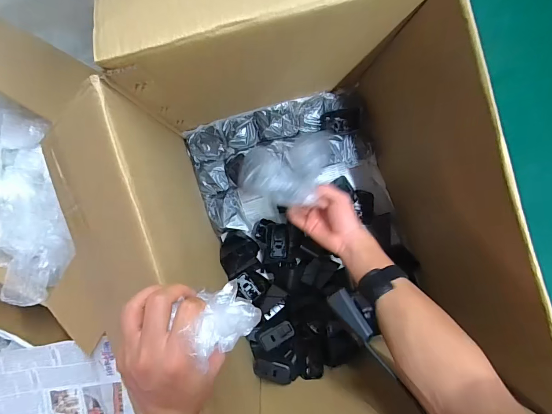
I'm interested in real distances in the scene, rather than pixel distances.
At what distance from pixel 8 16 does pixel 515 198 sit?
1.410 metres

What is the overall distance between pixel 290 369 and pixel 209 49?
1.869 ft

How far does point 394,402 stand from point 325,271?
0.243 meters

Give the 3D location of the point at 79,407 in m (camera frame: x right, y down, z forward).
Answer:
(-0.457, 0.467, 0.767)

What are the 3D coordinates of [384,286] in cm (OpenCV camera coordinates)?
(14.1, 10.3, 42.8)

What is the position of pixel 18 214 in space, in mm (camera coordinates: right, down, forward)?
(-593, 18, 758)

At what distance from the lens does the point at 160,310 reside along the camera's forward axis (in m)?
0.281

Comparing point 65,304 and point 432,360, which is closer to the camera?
point 432,360

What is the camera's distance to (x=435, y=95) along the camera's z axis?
1.352 ft

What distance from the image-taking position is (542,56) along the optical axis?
67.2 cm

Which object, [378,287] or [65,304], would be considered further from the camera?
[65,304]

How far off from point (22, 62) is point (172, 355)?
2.609ft

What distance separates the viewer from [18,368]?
752 millimetres

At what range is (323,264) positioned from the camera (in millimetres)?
653

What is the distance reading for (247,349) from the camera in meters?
0.643

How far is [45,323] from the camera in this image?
876 millimetres

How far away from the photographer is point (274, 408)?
567 millimetres

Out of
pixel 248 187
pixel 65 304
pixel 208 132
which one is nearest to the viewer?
pixel 248 187

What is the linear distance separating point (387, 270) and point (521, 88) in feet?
2.035

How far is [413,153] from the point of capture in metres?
0.541

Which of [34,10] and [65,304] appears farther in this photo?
[34,10]

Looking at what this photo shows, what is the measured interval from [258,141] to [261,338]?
380 millimetres

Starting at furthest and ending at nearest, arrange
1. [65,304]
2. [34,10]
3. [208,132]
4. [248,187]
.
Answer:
[34,10]
[65,304]
[208,132]
[248,187]
